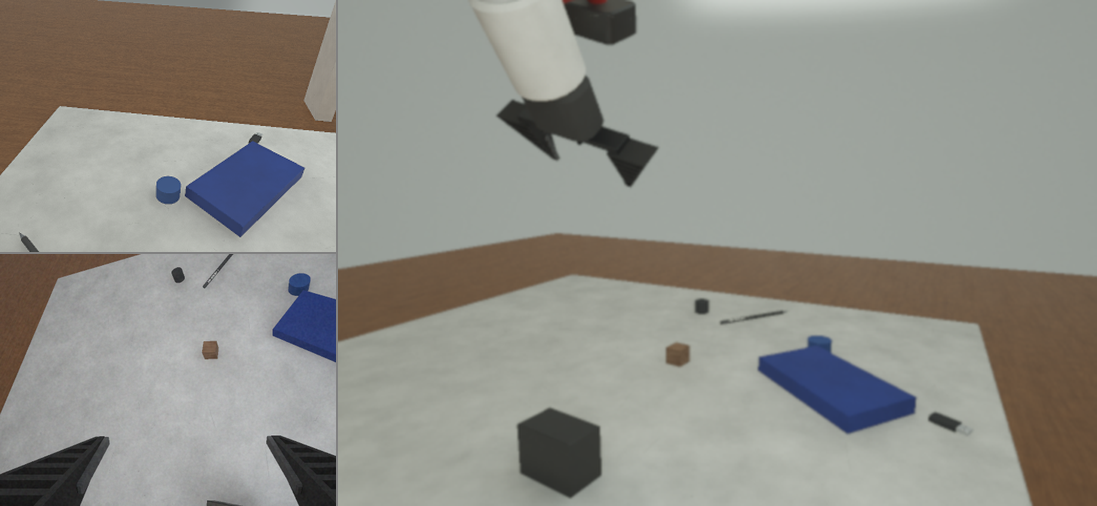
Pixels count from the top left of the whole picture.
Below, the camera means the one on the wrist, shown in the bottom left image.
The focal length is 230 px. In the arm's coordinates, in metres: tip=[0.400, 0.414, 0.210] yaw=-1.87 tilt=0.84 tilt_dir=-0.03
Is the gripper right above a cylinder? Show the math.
Cylinder: pixel (298, 283)
Where the gripper would land if it went straight down: (239, 480)
Gap right in the image ≈ 0.149 m
Gap up in the image ≈ 0.328 m
Image right, in the arm's axes = (cos(yaw), sin(yaw)) = (cos(-1.87), sin(-1.87)) = (-0.295, -0.956)
Image up, in the arm's axes = (-sin(yaw), cos(yaw)) = (0.956, -0.295)
Move = gap right * image right + gap up * image up = 0.149 * (-0.295, -0.956) + 0.328 * (0.956, -0.295) = (0.270, -0.239) m
New position = tip + move = (0.400, 0.414) + (0.270, -0.239) = (0.670, 0.175) m
Distance to move = sqrt(0.270^2 + (-0.239)^2) = 0.361 m
Lined up (within 0.02 m)? 0.361 >= 0.02, so no
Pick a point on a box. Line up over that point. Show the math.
Box: pixel (321, 327)
Where the gripper would land if it went straight down: (239, 480)
Gap right in the image ≈ 0.159 m
Gap up in the image ≈ 0.222 m
Image right, in the arm's axes = (cos(yaw), sin(yaw)) = (cos(-1.87), sin(-1.87)) = (-0.295, -0.956)
Image up, in the arm's axes = (-sin(yaw), cos(yaw)) = (0.956, -0.295)
Move = gap right * image right + gap up * image up = 0.159 * (-0.295, -0.956) + 0.222 * (0.956, -0.295) = (0.165, -0.217) m
New position = tip + move = (0.400, 0.414) + (0.165, -0.217) = (0.565, 0.197) m
Distance to move = sqrt(0.165^2 + (-0.217)^2) = 0.273 m
Lined up before moving (within 0.02 m)? 0.273 >= 0.02, so no
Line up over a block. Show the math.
Block: pixel (210, 349)
Where the gripper would land if it went straight down: (239, 480)
Gap right in the image ≈ -0.024 m
Gap up in the image ≈ 0.213 m
Image right, in the arm's axes = (cos(yaw), sin(yaw)) = (cos(-1.87), sin(-1.87)) = (-0.295, -0.956)
Image up, in the arm's axes = (-sin(yaw), cos(yaw)) = (0.956, -0.295)
Move = gap right * image right + gap up * image up = -0.024 * (-0.295, -0.956) + 0.213 * (0.956, -0.295) = (0.211, -0.040) m
New position = tip + move = (0.400, 0.414) + (0.211, -0.040) = (0.611, 0.374) m
Distance to move = sqrt(0.211^2 + (-0.040)^2) = 0.215 m
Lined up before moving (within 0.02 m)? 0.215 >= 0.02, so no
